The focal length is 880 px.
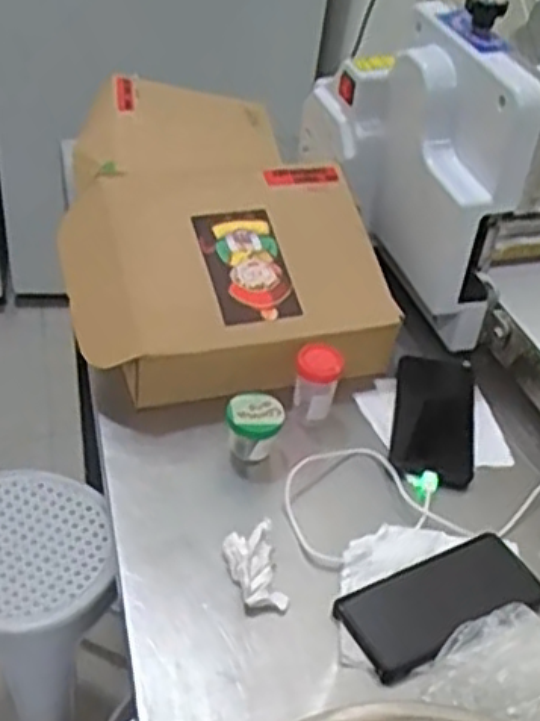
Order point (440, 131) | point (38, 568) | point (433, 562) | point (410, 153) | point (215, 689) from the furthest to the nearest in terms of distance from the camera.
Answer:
point (38, 568), point (410, 153), point (440, 131), point (433, 562), point (215, 689)

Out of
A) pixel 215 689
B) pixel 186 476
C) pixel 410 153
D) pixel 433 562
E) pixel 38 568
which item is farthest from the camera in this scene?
pixel 38 568

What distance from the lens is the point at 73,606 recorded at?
1.058 meters

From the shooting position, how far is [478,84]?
821 millimetres

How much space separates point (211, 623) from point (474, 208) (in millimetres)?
435

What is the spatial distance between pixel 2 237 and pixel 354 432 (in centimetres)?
127.9

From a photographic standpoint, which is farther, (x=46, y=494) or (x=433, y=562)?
(x=46, y=494)

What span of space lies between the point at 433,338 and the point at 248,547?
1.197ft

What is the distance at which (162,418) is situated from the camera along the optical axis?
0.823 meters

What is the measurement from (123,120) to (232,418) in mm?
450

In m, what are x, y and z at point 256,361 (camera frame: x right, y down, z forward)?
(-0.013, 0.003, 0.808)

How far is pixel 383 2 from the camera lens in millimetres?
1578

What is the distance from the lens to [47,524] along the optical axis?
3.760 ft

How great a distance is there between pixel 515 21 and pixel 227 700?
748 millimetres

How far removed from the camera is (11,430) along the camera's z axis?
1794 millimetres

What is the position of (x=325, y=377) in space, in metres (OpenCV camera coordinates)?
(0.050, 0.018, 0.802)

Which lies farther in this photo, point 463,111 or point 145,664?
point 463,111

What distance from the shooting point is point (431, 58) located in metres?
0.872

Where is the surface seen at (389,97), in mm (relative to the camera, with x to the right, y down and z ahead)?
(116, -254, 914)

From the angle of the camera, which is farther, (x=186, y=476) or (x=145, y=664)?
(x=186, y=476)

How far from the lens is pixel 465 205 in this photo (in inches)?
32.36

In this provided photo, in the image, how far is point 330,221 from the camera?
35.32 inches

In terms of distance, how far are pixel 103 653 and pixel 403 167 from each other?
33.16 inches
